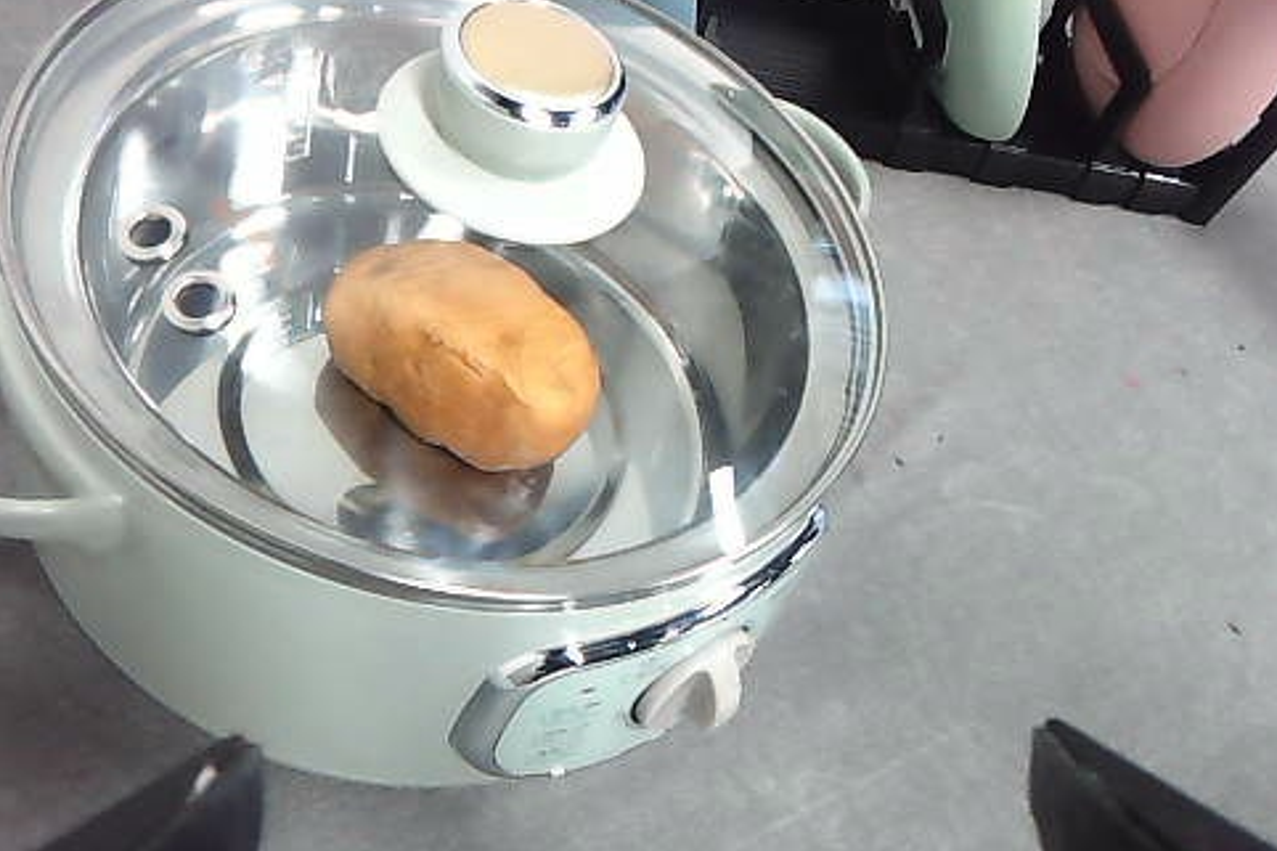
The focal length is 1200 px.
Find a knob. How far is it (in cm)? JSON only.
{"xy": [698, 690], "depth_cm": 32.5}
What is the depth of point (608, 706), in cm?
32.1
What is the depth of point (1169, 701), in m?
0.504
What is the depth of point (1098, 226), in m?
0.682
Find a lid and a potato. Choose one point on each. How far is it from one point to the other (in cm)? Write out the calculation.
Lid: pixel (192, 168), depth ≈ 36.9 cm
Potato: pixel (438, 327), depth ≈ 36.4 cm
Difference across the image ≈ 9.0 cm
Depth difference = 36.9 - 36.4 = 0.5 cm
Total distance = √(difference across the image² + depth difference²) = √(9.0² + 0.5²) = 9.0 cm
